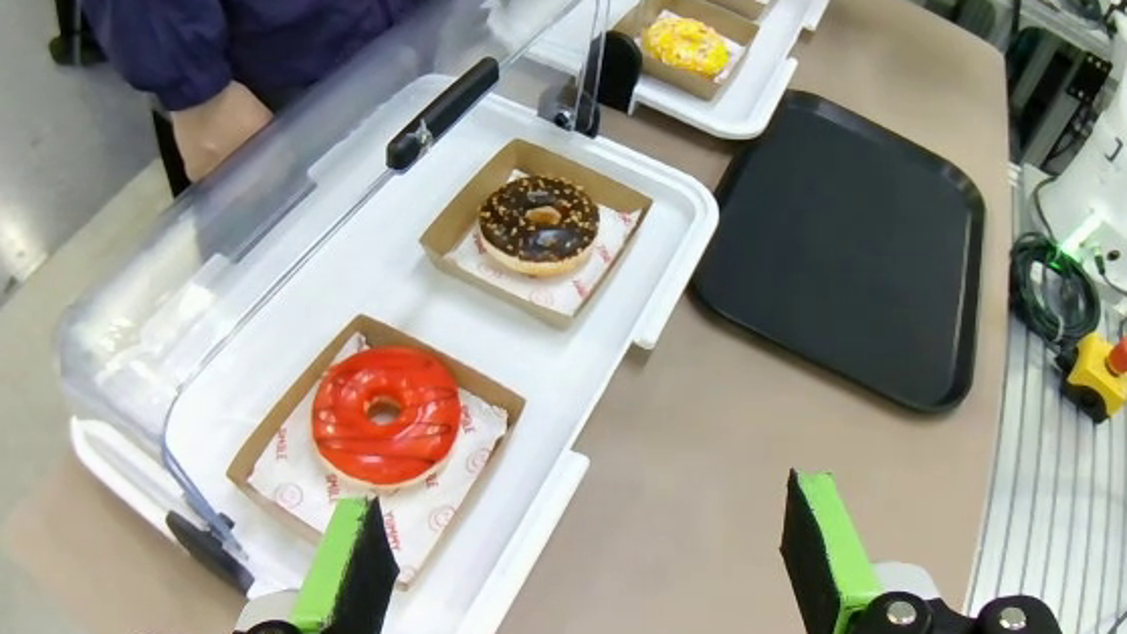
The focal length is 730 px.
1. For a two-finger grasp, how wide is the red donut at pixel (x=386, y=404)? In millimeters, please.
Around 92mm across.
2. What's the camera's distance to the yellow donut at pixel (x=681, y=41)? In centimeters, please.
About 73.4cm.
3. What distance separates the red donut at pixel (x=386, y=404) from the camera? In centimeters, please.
The camera is 44.7cm from the red donut at pixel (x=386, y=404).
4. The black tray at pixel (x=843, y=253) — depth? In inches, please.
It's roughly 24.7in from the lens.
